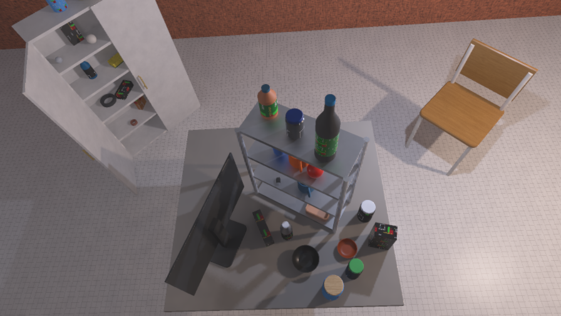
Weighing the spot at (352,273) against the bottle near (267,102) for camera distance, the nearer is the bottle near (267,102).
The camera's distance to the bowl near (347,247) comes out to 5.3 ft.
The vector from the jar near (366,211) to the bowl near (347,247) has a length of 0.7 ft.
